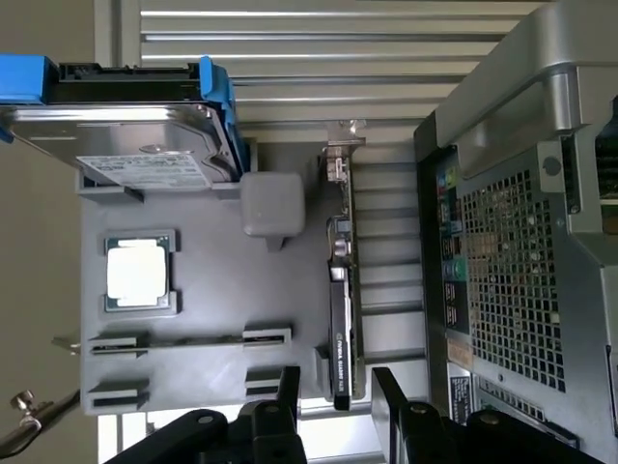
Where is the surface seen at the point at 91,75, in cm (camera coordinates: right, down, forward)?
(-9.2, -6.8, 15.9)

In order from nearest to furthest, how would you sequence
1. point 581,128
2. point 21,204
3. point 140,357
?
point 581,128, point 140,357, point 21,204

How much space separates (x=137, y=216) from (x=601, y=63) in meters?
0.30

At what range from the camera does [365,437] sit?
306 millimetres

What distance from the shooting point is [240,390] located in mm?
295

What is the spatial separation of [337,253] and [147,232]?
0.497 feet

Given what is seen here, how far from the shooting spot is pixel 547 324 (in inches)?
7.35

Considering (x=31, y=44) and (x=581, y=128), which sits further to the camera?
(x=31, y=44)

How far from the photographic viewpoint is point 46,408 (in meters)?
0.47

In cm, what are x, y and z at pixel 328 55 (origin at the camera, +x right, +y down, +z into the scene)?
(1.8, -16.0, 33.6)

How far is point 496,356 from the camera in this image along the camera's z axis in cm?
23.1

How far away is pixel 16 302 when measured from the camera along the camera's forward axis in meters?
1.10

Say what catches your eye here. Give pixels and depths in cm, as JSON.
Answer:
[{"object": "hard drive", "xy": [126, 135], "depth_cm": 18.1}, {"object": "grey tray", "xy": [211, 289], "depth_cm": 30.1}, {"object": "processor chip", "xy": [139, 273], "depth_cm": 28.3}, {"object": "gpu", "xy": [341, 309], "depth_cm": 23.0}]

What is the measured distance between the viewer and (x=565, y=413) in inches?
6.93

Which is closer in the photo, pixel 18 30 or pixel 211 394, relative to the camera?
pixel 211 394

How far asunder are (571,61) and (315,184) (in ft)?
0.63

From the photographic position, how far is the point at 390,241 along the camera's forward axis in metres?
0.32

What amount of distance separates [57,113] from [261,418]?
15.0cm
